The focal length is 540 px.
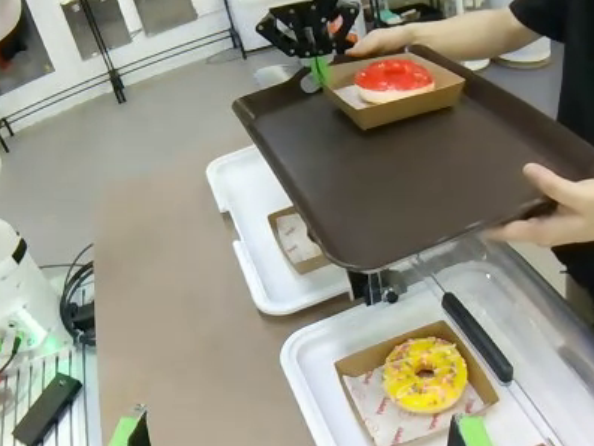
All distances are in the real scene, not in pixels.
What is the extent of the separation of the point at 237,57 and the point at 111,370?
3734mm

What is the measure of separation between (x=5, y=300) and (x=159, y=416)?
0.481 m

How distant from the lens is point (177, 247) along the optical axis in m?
0.896

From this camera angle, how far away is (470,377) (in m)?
0.560

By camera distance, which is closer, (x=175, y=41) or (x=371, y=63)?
(x=371, y=63)

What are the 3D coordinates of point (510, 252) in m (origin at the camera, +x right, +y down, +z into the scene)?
(0.283, 0.034, 0.683)

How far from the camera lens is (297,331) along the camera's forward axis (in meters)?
0.696

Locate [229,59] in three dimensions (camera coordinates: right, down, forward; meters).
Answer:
(-0.514, -1.288, 4.114)

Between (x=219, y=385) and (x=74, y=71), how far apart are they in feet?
13.228

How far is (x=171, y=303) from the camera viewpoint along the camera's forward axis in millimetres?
791

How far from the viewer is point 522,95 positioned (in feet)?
9.396

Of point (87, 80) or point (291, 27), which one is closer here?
point (291, 27)

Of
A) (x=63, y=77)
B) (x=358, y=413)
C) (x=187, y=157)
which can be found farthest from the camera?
(x=63, y=77)

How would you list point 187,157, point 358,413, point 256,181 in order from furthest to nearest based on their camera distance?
point 187,157 → point 256,181 → point 358,413

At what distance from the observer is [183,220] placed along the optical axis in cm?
95.6

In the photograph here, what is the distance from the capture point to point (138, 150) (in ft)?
10.496

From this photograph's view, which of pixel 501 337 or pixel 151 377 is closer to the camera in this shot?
pixel 501 337

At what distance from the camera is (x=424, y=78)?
609 mm

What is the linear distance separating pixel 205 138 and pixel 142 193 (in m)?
2.072

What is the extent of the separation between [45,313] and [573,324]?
91.2 cm

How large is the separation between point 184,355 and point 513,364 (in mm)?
421

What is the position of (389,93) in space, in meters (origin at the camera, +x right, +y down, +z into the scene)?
(0.105, -0.147, 0.601)

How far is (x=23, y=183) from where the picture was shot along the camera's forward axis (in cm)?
326.8
